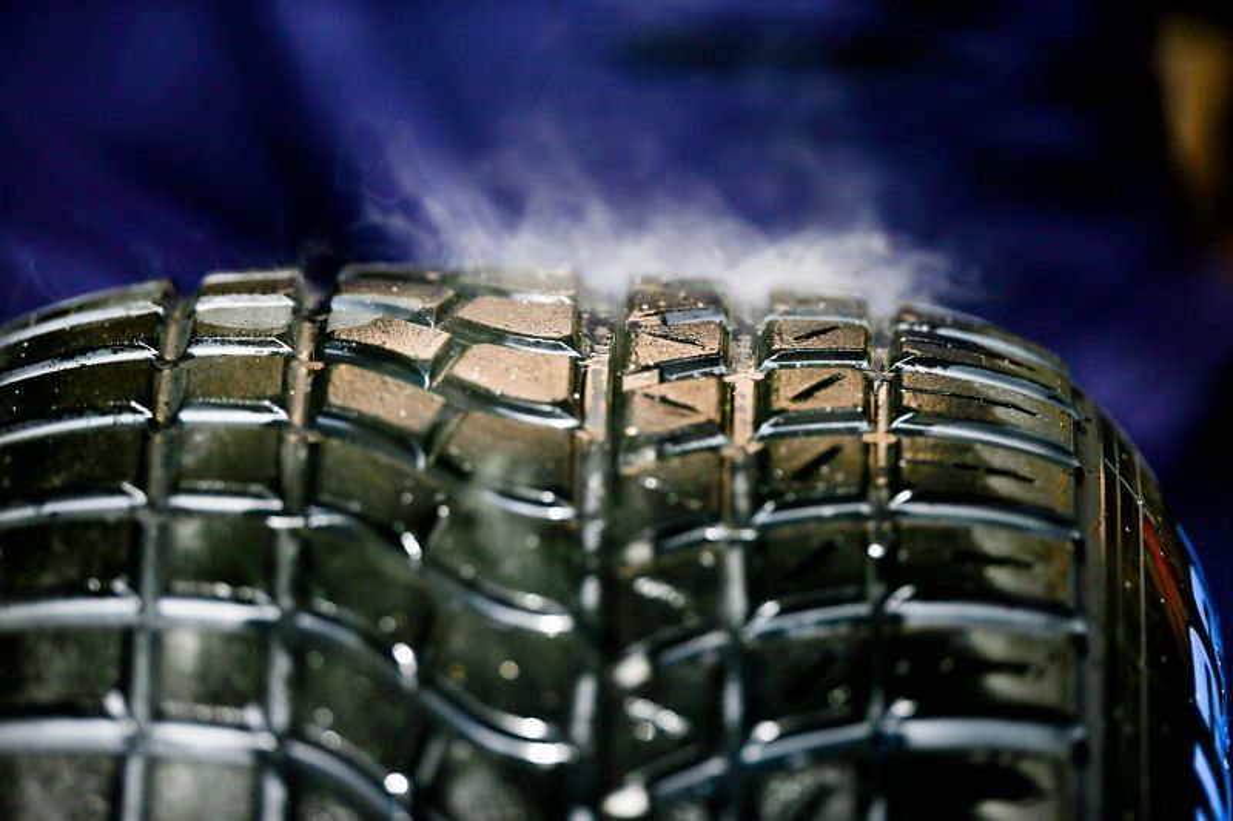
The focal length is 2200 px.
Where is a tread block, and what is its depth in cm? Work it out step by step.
Position in the image: (984, 672)
Edges: (891, 664), (1076, 681)
Apparent size = √((1076 - 891)² + (681 - 664)²) = 186 px
True size ≈ 5.2 cm
Distance from the camera = focal length × true size / apparent size = 2200 × 5.2 / 186 = 61.5 cm
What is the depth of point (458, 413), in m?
0.653
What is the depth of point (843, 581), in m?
0.623
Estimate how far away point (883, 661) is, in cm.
61.5
